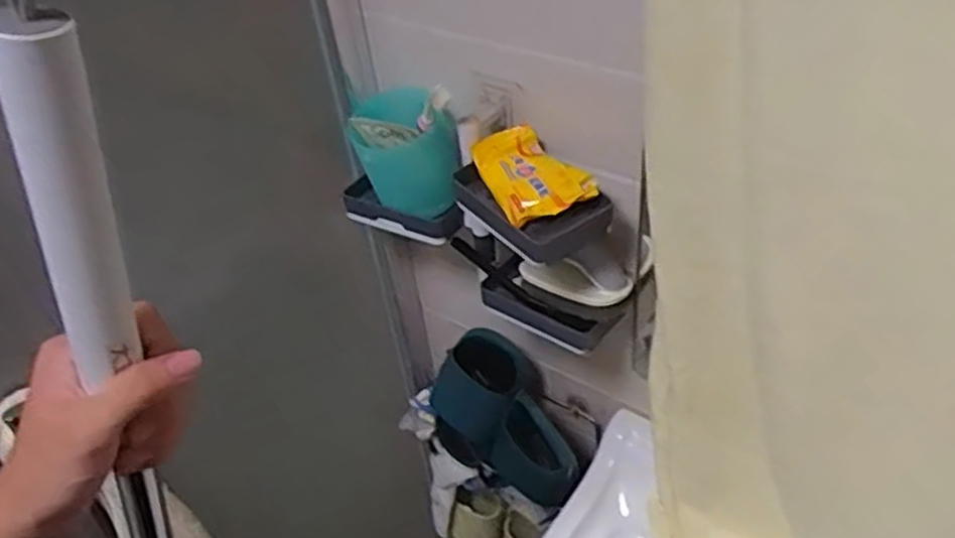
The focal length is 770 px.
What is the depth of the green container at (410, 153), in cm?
78.9
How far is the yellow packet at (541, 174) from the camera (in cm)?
69.6
